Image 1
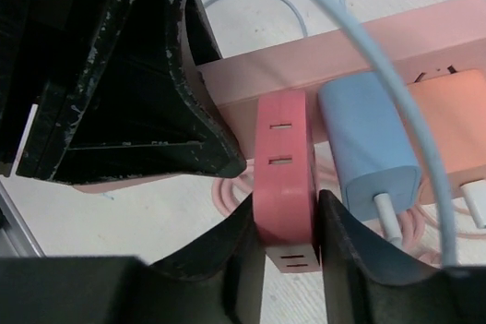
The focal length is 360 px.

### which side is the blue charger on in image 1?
right

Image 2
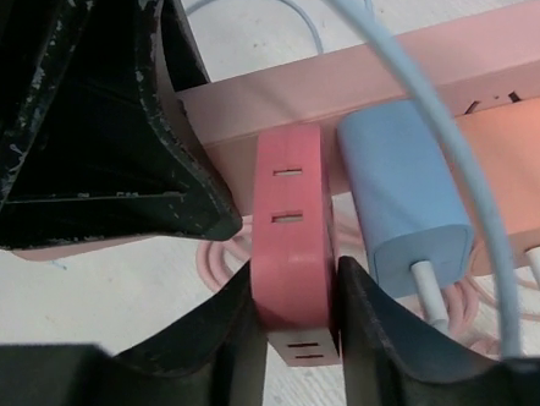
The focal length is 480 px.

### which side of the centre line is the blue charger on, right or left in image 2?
right

